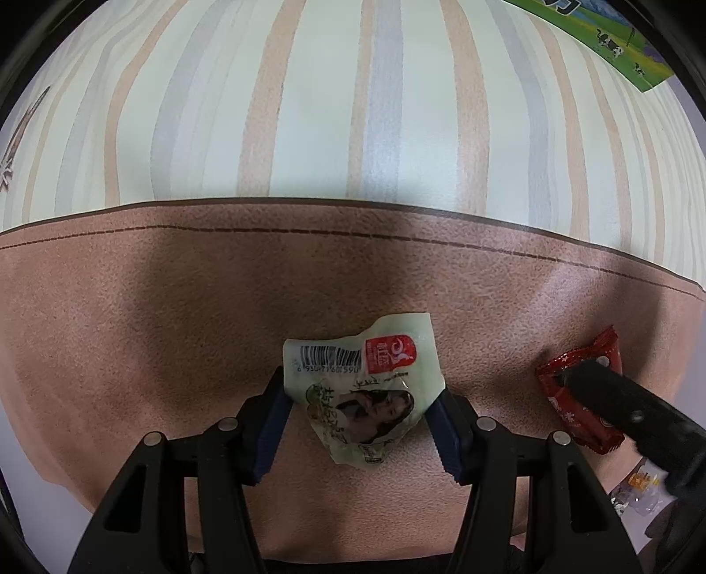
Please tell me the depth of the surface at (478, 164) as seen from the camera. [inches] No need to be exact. 3
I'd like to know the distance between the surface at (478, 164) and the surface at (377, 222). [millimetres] 46
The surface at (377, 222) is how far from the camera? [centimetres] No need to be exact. 9
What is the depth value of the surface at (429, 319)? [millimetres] 96
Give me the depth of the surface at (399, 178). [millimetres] 86
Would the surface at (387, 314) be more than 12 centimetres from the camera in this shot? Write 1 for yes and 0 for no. 0
